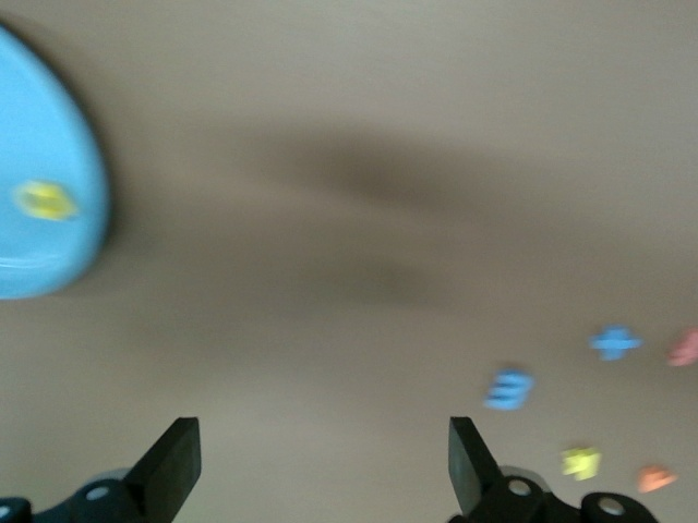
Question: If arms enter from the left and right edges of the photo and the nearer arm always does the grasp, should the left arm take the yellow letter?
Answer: yes

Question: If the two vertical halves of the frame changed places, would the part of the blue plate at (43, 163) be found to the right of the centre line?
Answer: yes

